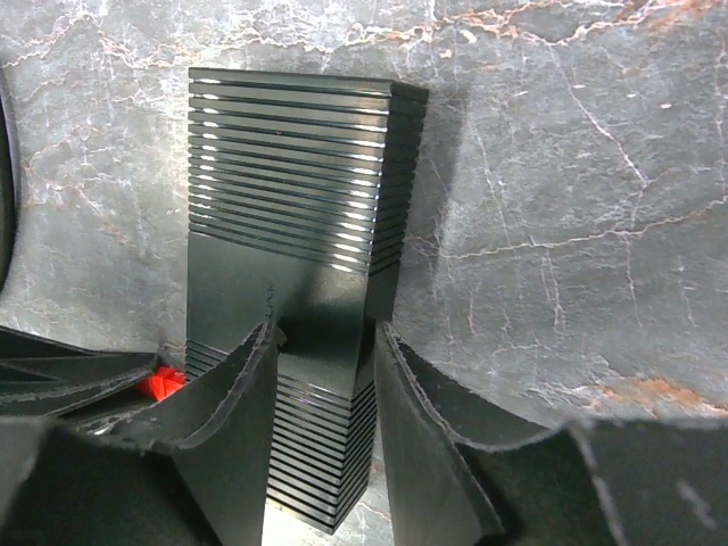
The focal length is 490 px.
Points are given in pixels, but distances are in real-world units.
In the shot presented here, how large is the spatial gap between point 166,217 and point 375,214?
105 millimetres

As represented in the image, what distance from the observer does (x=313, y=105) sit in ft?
0.424

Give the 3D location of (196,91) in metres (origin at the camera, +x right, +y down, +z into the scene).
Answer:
(-0.050, -0.054, 0.143)

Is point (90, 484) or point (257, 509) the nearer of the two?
point (90, 484)

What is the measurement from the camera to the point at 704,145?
0.398 feet

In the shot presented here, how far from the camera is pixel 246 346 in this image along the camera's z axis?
118mm

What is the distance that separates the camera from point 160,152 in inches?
7.38

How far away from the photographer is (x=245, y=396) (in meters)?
0.088

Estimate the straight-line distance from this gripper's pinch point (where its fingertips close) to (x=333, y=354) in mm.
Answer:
8

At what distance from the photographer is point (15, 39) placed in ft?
0.681

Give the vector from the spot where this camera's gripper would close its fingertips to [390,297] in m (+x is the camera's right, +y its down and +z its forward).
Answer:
(0.020, -0.010, 0.007)

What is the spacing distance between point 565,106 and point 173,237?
0.483 feet

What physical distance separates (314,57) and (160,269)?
10.7 cm

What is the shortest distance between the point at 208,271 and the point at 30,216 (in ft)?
0.453

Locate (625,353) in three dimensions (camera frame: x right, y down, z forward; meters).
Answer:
(0.071, 0.022, 0.138)

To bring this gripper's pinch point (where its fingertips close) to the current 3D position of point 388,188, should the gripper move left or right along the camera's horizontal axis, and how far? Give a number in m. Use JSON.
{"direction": "right", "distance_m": 0.018}

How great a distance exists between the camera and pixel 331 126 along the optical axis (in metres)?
0.128

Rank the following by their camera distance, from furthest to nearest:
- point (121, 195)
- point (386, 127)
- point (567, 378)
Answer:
point (121, 195)
point (567, 378)
point (386, 127)

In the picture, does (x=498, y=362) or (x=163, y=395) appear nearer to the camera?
(x=498, y=362)

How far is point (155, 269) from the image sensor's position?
203 mm

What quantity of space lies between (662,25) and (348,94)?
0.247ft

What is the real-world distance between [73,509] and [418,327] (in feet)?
0.433

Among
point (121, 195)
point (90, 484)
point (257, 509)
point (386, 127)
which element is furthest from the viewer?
point (121, 195)

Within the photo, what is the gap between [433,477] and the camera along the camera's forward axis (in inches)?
2.39

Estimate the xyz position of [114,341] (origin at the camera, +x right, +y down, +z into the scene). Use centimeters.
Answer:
(-11.8, 3.2, 22.3)

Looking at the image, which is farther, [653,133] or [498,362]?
[498,362]

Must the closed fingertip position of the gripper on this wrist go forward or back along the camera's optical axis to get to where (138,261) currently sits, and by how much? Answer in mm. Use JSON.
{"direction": "forward", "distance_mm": 56}
